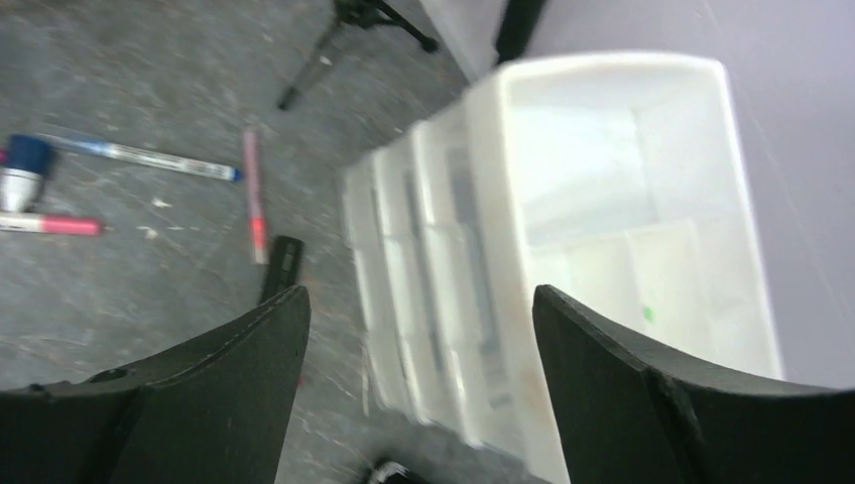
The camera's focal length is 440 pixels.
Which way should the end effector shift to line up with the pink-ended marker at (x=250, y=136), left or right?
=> left
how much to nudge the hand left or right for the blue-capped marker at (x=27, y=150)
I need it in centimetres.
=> left 26.5 cm
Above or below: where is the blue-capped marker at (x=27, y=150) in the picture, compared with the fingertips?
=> above
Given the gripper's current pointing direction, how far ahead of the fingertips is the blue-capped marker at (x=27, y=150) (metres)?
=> around 0.149 m
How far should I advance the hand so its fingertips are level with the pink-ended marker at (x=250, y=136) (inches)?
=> around 9.1 in
